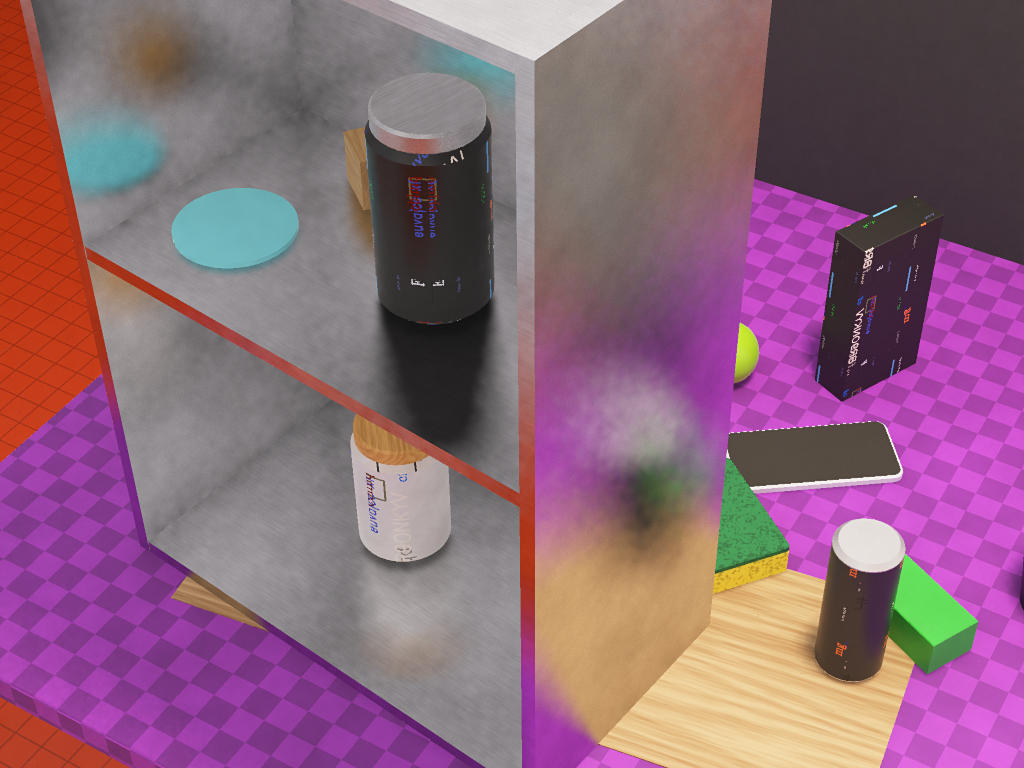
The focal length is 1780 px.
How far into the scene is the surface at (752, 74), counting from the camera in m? approx. 1.06 m
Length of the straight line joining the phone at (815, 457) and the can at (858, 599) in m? approx. 0.26 m
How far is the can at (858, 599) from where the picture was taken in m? approx. 1.30 m
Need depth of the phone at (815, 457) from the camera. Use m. approx. 1.54 m
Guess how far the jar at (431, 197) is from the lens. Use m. approx. 1.12 m
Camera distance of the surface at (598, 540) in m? approx. 1.17 m
